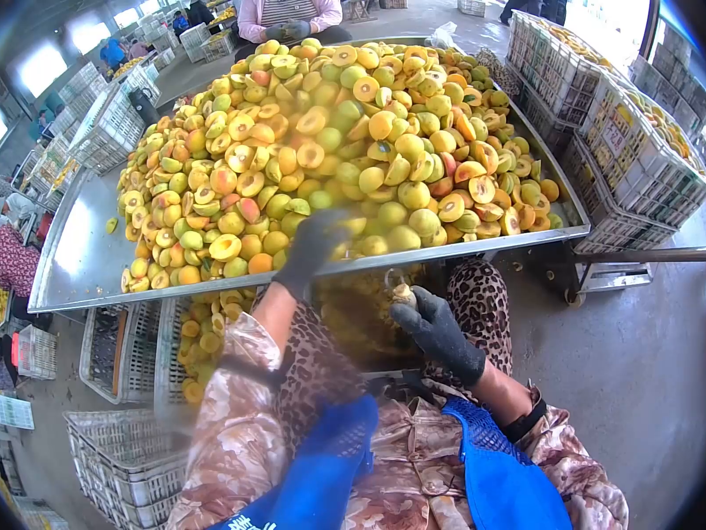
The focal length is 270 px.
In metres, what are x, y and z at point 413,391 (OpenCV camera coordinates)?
(0.099, 0.205, 0.397)

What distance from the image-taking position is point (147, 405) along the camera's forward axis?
68.3cm

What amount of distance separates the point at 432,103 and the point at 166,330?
37.83 inches

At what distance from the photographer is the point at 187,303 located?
79.8 centimetres

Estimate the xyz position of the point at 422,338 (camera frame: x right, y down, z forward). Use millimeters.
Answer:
(89, 93, 326)

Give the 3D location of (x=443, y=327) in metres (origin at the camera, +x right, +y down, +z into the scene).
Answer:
(0.114, 0.078, 0.322)

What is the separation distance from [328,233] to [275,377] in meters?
0.264

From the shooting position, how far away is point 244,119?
568 millimetres

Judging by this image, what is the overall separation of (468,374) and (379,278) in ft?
1.501

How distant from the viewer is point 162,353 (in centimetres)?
63.2

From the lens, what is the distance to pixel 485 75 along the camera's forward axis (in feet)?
2.318

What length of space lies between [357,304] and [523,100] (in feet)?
3.510

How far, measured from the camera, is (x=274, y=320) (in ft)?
1.179

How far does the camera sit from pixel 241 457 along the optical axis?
19.2 cm

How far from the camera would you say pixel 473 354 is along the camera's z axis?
12.21 inches

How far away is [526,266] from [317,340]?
89.0cm

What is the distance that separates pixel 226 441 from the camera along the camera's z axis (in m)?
0.205

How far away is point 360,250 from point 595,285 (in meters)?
0.921

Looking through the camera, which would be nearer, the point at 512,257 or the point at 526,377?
the point at 526,377
